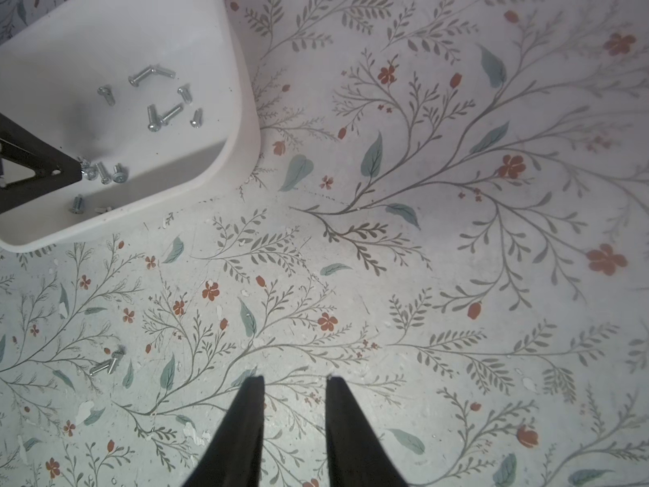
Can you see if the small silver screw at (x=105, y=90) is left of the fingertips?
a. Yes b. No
a. Yes
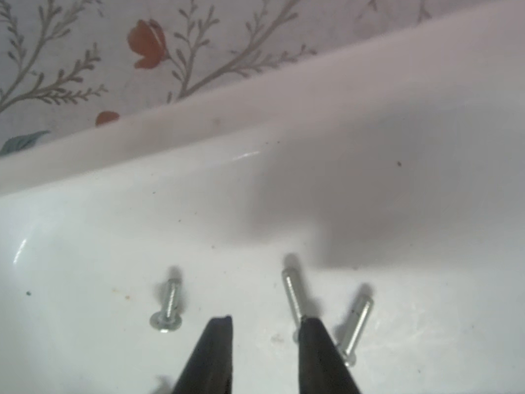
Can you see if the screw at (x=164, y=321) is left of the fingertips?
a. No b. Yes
b. Yes
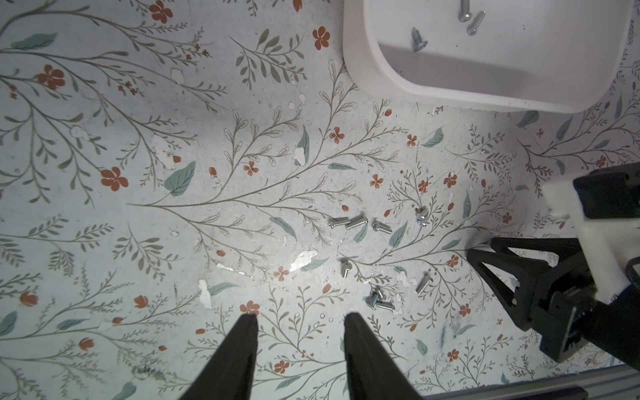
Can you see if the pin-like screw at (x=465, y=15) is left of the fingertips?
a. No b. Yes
a. No
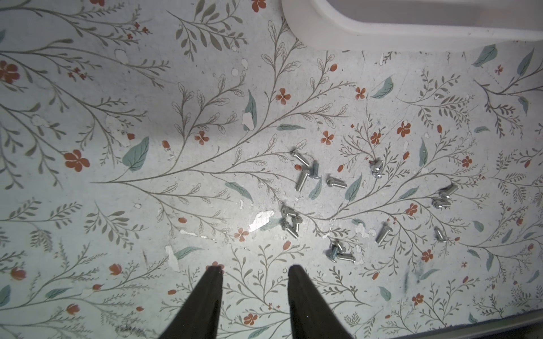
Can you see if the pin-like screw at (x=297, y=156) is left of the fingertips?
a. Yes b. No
b. No
